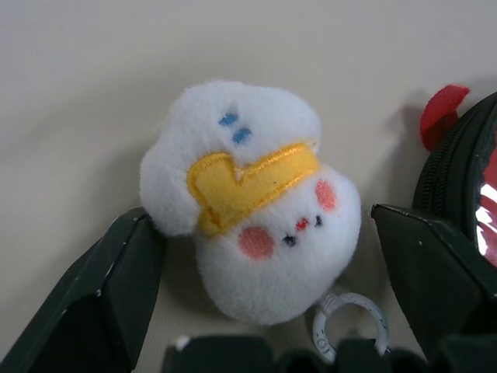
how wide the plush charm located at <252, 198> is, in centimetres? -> roughly 4.6 centimetres
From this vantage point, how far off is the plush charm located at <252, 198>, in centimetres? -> roughly 7.7 centimetres
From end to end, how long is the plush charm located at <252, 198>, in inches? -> roughly 2.7 inches
